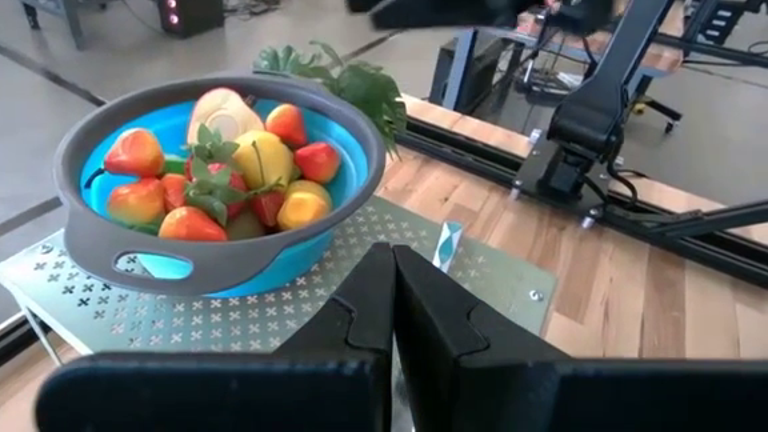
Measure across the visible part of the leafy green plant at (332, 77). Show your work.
Actual size ~ 15.2 cm
Edges: (282, 47), (406, 122)
Size in pixels = sqrt((406 - 282)**2 + (122 - 47)**2) = 145 px
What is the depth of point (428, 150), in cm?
71.6
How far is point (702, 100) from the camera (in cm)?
317.3
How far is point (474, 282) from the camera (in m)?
0.308
